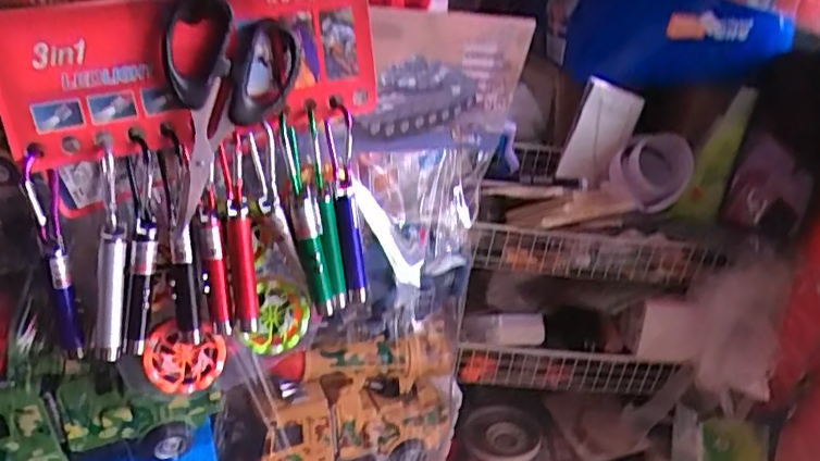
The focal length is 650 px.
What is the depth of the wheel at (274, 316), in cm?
36.6
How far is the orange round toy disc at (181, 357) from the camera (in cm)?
35.1
